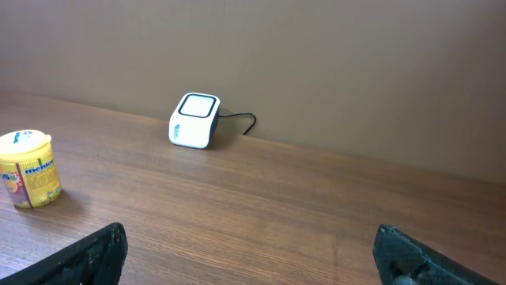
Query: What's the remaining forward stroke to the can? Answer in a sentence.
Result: In the gripper's forward direction, the gap from the tips to the can measures 201 mm.
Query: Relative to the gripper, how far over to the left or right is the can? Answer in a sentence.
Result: Taken left-right from the claw, the can is located 280 mm to the left.
